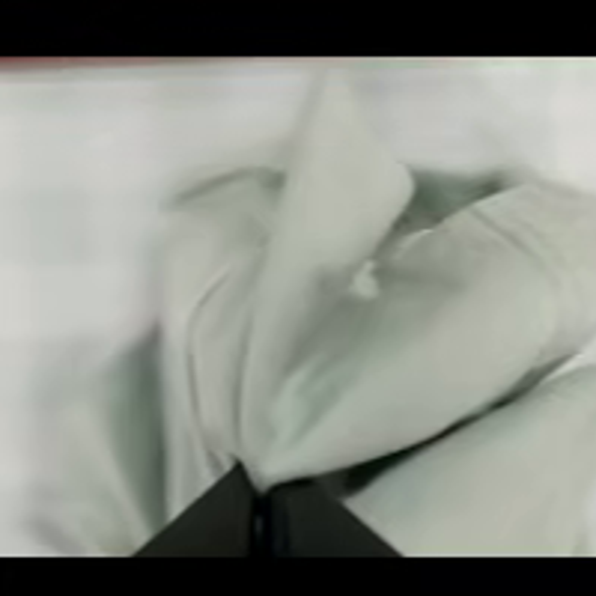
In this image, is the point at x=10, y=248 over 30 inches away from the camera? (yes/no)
no

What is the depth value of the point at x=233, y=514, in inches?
~6 inches

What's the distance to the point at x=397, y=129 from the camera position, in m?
~0.37 meters

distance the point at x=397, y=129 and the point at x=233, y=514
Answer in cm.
~27 centimeters

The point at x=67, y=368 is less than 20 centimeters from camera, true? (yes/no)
no

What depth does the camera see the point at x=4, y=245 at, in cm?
~38 centimeters

